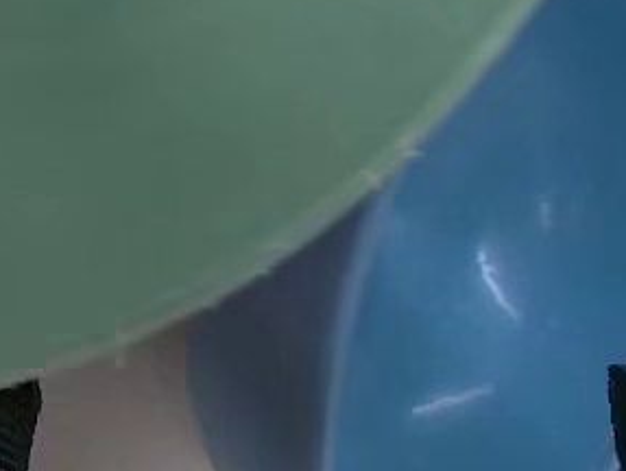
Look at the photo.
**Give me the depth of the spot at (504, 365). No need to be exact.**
In camera coordinates, the spot at (504, 365) has a depth of 0.21 m.

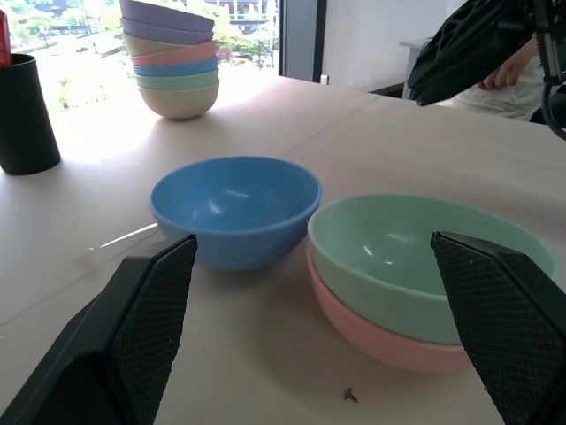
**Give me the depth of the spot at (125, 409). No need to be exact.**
In camera coordinates, the spot at (125, 409) has a depth of 0.06 m.

